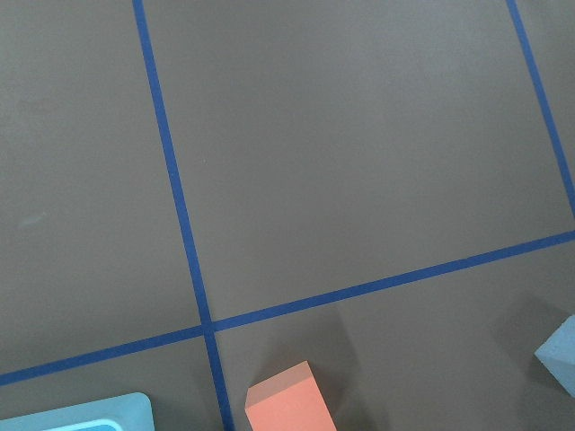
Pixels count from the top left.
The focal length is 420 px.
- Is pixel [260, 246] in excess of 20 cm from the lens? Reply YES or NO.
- YES.
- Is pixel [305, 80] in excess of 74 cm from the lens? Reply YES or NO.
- NO.
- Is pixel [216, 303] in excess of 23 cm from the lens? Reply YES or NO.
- YES.
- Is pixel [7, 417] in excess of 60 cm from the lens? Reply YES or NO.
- NO.
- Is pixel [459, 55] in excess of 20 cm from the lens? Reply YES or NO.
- YES.
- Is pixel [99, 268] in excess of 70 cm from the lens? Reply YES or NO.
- NO.
